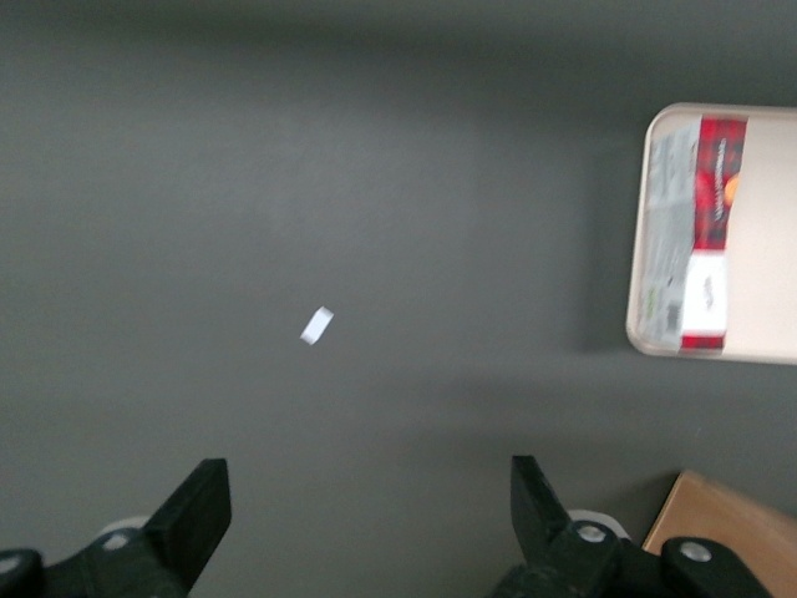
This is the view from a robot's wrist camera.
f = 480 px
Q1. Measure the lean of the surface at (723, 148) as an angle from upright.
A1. approximately 77 deg

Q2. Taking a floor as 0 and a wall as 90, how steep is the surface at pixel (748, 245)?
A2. approximately 0 deg

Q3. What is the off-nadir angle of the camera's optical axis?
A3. approximately 5 deg

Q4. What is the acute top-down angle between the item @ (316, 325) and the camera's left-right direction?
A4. approximately 56 deg

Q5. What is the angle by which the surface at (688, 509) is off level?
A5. approximately 90 deg

